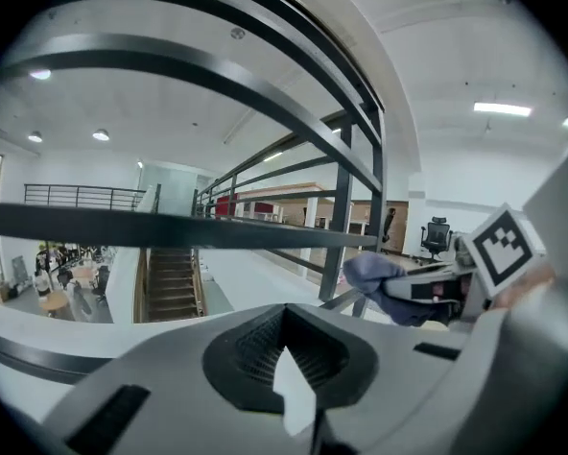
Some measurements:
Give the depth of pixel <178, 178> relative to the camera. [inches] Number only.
233.5
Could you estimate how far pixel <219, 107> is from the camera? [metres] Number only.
3.373
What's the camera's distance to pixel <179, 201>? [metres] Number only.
6.010
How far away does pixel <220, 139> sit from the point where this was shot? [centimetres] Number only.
524.3
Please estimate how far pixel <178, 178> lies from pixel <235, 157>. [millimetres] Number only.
3020
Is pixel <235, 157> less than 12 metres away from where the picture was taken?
yes
